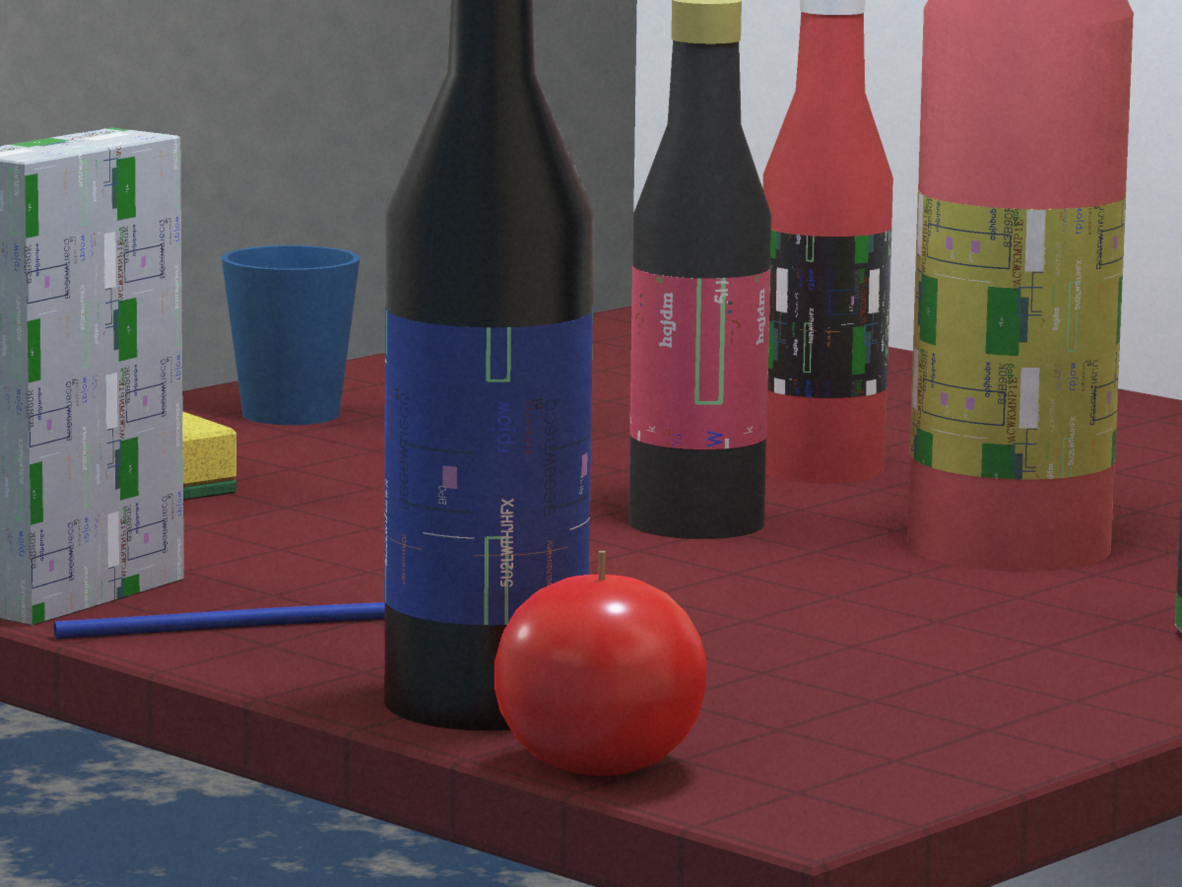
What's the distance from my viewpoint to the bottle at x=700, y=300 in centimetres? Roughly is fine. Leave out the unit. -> 179
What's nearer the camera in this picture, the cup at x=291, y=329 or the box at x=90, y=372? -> box
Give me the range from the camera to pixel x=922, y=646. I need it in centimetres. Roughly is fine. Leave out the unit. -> 165
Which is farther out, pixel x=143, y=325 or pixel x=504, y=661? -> pixel x=143, y=325
